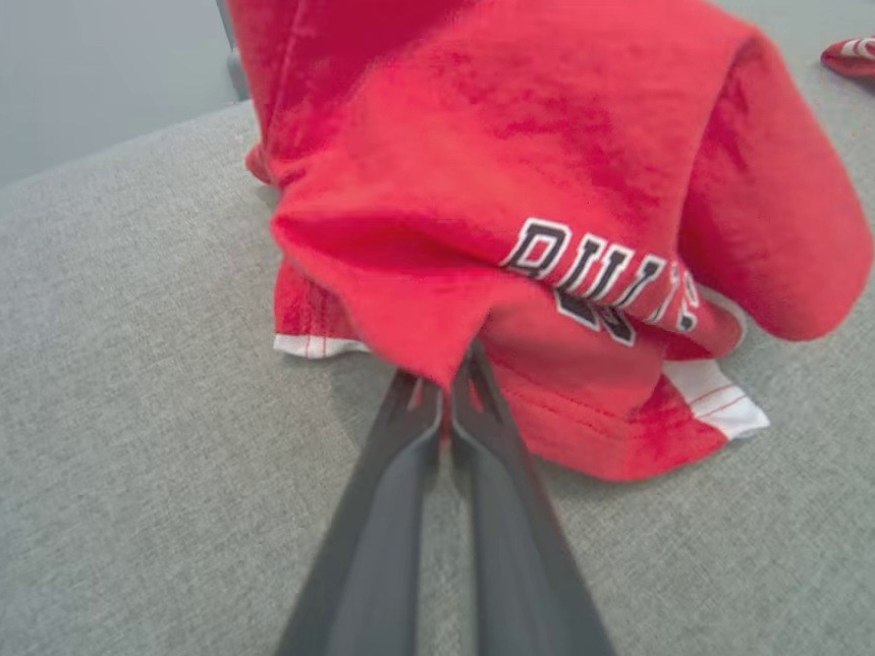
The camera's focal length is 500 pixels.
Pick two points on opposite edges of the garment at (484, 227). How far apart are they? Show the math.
Real span ≈ 13.9 cm
Opposite edges: (271, 227), (868, 227)
Span in pixels = 868 - 271 = 597 px
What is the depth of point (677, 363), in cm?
17.2
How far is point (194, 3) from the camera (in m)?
0.52
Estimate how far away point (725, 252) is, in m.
0.12
